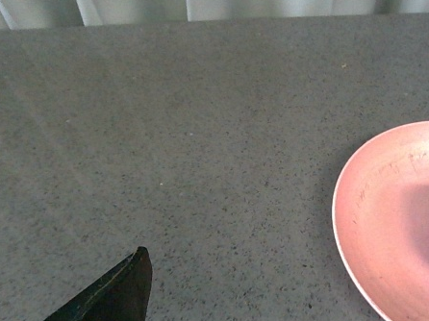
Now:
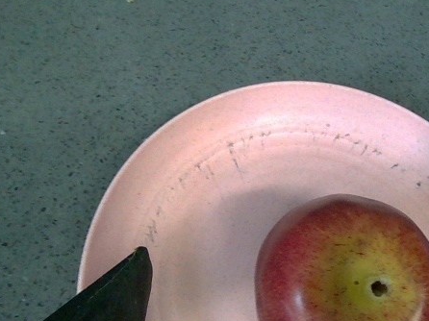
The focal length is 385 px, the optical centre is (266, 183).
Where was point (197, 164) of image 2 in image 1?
[390, 164]
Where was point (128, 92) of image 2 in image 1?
[343, 119]
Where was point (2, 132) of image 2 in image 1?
[271, 131]
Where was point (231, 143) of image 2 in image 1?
[411, 155]
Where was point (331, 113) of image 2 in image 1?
out of view
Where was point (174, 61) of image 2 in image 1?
[372, 105]
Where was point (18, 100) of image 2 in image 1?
[279, 115]
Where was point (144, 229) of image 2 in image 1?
[359, 191]
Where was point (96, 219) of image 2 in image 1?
[339, 177]
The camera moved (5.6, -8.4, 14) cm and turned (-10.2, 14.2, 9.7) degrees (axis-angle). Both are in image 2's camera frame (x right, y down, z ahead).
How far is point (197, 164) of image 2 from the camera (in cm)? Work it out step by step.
Same point in image 1: (390, 164)
Lens distortion: small
Without the rotation = (390, 164) rotated by (10.2, -14.2, -9.7) degrees = (282, 84)
Parallax in x = 282 − 197 = 85 px
Pixels from centre = 282 − 266 = 16 px
Depth = (focal length × move right − pixels from centre × move ahead) / parallax = (385 × 5.6 − 16 × 14) / 85 = (2156 − 224) / 85 = 1932 / 85 = 22.7 cm
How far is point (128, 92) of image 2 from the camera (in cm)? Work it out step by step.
Same point in image 1: (343, 119)
Lens distortion: small
Without the rotation = (343, 119) rotated by (10.2, -14.2, -9.7) degrees = (230, 43)
Parallax in x = 230 − 128 = 102 px
Pixels from centre = 230 − 266 = -36 px
Depth = (focal length × move right − pixels from centre × move ahead) / parallax = (385 × 5.6 − (-36) × 14) / 102 = (2156 − (-504)) / 102 = 2660 / 102 = 26.1 cm
